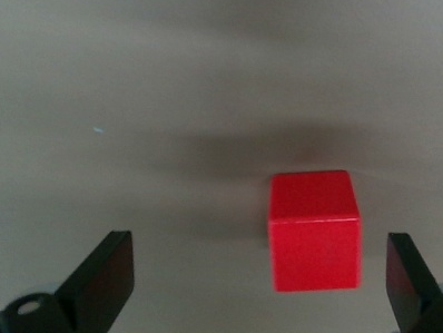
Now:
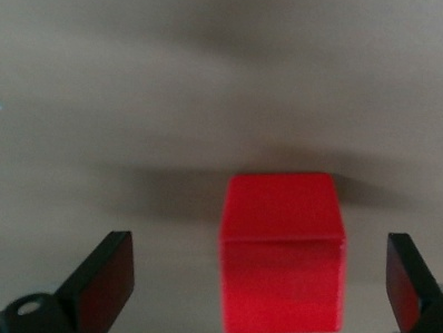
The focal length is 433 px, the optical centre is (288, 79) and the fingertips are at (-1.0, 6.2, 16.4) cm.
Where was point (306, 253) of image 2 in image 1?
[331, 230]
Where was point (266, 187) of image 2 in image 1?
[298, 181]
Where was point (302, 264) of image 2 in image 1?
[329, 239]
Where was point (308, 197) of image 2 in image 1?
[331, 187]
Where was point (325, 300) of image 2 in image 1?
[347, 264]
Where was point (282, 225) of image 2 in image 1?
[312, 209]
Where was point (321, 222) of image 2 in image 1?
[341, 207]
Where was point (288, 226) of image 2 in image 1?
[317, 209]
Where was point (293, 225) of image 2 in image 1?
[320, 208]
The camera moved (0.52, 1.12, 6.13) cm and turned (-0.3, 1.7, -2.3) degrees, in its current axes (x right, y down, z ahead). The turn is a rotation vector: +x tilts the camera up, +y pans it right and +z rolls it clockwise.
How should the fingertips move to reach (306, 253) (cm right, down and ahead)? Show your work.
Same point in image 1: (331, 230)
Lens distortion: small
Without the rotation = (331, 230) rotated by (0.3, -1.7, 2.3) degrees = (312, 228)
Disparity in y = 228 - 253 = -25 px
Pixels from centre = 228 - 79 = 149 px
Depth = (focal length * move down - pixels from centre * move ahead) / disparity = (433 * 1.12 - 149 * 6.13) / (-25) = (484.96 - 913.37) / (-25) = -428.41 / (-25) = 17.1 cm
Right of the camera = (x - centre x) * depth / focal length = (306 - 288) * 17.1 / 433 = 0.7 cm
Down from the camera = (y - centre y) * depth / focal length = (253 - 79) * 17.1 / 433 = 6.9 cm
From the fingertips = (right, down, depth) - fingertips = (0.7, 6.9, 17.1) - (-1.0, 6.2, 16.4) = (1.7, 0.7, 0.7) cm
Would closing now pinch that exact spot? maybe
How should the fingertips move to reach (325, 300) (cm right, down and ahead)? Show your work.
Same point in image 1: (347, 264)
Lens distortion: small
Without the rotation = (347, 264) rotated by (0.3, -1.7, 2.3) degrees = (326, 263)
Disparity in y = 263 - 300 = -37 px
Pixels from centre = 263 - 79 = 184 px
Depth = (focal length * move down - pixels from centre * move ahead) / disparity = (433 * 1.12 - 184 * 6.13) / (-37) = (484.96 - 1127.92) / (-37) = -642.96 / (-37) = 17.4 cm
Right of the camera = (x - centre x) * depth / focal length = (325 - 288) * 17.4 / 433 = 1.5 cm
Down from the camera = (y - centre y) * depth / focal length = (300 - 79) * 17.4 / 433 = 8.9 cm
From the fingertips = (right, down, depth) - fingertips = (1.5, 8.9, 17.4) - (-1.0, 6.2, 16.4) = (2.5, 2.7, 1.0) cm
Would closing now pinch that exact spot? no
